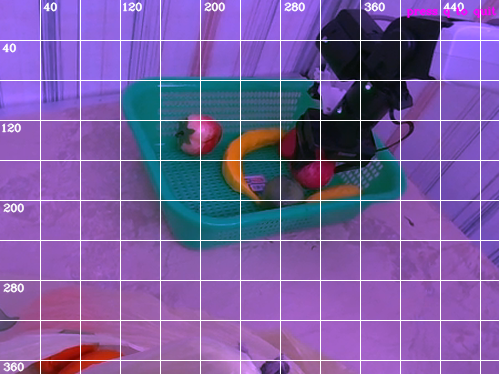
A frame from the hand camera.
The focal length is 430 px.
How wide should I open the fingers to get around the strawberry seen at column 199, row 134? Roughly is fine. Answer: Probably around 0.06 metres.
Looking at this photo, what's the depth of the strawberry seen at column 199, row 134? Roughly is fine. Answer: Maybe 0.61 metres.
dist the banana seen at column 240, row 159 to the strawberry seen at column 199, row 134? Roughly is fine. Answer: About 0.07 metres.
